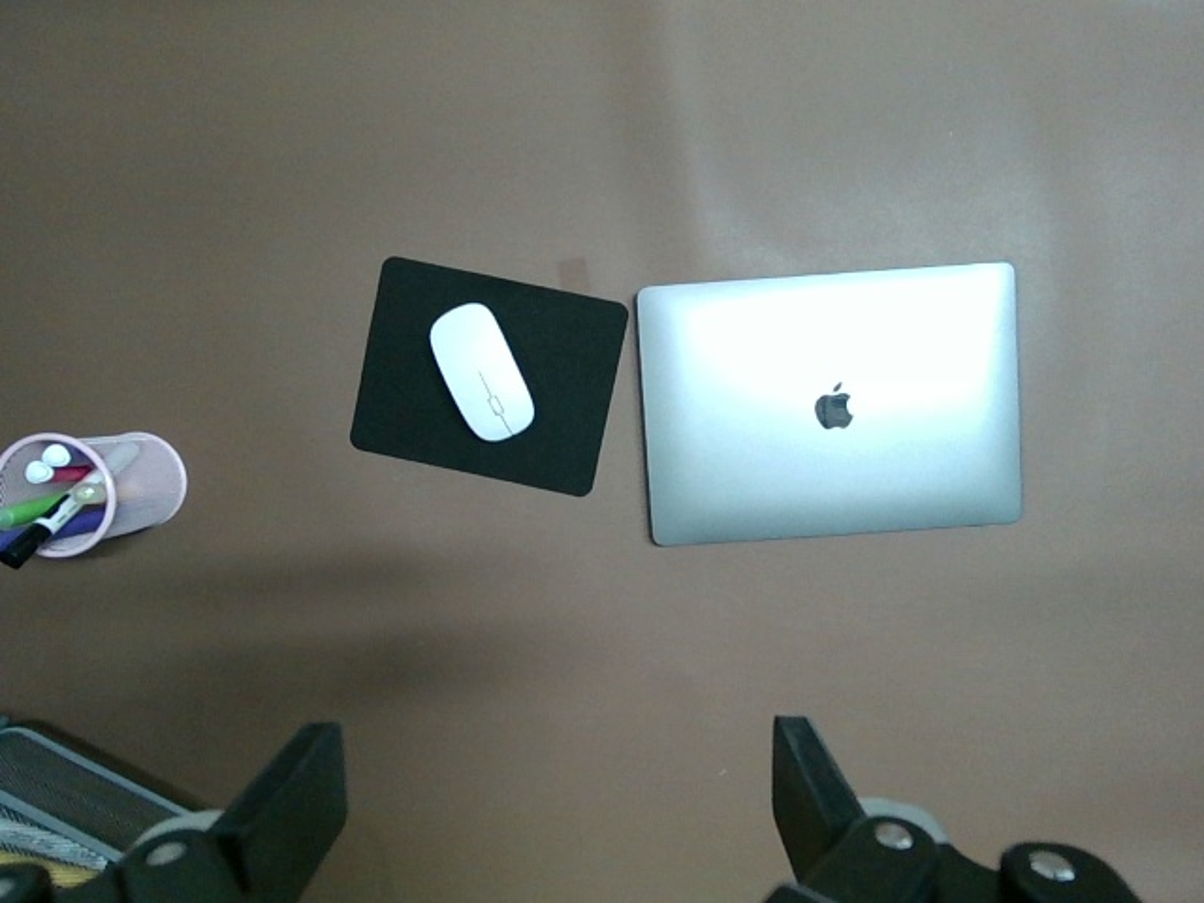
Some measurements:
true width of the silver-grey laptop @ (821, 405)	8.3 in
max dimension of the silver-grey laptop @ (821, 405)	11.9 in
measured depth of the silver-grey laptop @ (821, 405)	23.2 in
